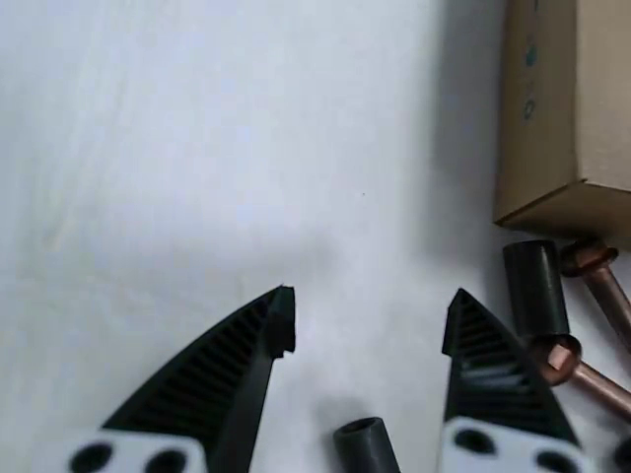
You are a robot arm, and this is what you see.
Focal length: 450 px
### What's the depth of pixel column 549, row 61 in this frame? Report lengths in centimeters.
14.9 centimeters.

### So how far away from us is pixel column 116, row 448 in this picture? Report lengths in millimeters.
71 millimeters.

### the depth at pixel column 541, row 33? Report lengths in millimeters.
159 millimeters.

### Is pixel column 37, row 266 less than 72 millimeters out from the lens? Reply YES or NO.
NO.

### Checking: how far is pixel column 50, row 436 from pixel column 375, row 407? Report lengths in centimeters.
10.7 centimeters.

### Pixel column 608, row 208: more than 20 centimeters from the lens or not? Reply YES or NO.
NO.

